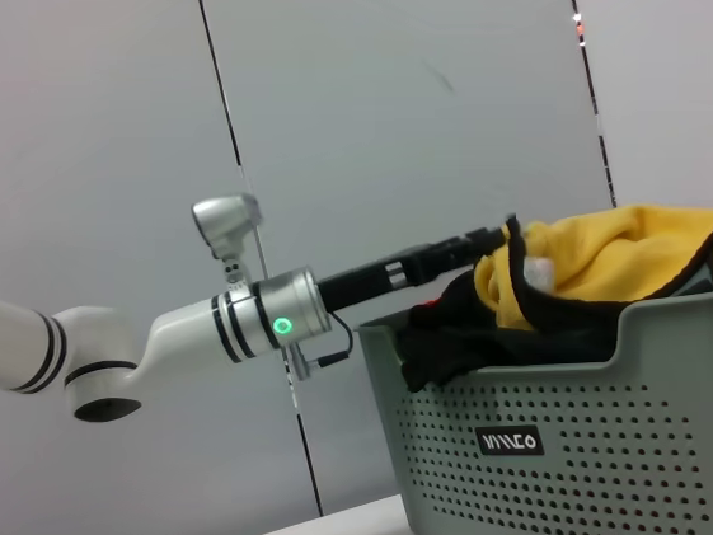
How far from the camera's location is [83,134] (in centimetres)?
78.2

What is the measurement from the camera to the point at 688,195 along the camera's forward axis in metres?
0.783

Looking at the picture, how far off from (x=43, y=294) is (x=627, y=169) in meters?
0.623

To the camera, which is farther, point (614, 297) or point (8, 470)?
point (8, 470)

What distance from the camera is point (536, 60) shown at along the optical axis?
871mm

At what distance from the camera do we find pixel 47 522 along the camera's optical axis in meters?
0.759

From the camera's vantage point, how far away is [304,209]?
2.692 feet

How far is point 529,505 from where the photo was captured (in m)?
0.547

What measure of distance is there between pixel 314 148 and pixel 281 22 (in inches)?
5.35

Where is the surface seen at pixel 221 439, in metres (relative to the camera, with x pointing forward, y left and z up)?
(0.792, 0.139, -0.177)

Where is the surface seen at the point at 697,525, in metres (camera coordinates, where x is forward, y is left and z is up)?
(0.469, -0.207, -0.157)

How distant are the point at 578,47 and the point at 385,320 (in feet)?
1.445

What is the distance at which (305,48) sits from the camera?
82.7cm

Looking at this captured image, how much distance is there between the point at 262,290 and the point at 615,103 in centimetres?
49.9

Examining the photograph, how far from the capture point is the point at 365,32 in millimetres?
839

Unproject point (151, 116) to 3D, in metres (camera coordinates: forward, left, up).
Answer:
(0.795, 0.209, 0.155)

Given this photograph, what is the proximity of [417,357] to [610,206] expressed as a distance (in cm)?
42.6

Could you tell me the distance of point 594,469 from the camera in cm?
50.3

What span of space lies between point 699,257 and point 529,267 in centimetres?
11.6

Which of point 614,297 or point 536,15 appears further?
point 536,15

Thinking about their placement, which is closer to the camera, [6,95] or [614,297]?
[614,297]
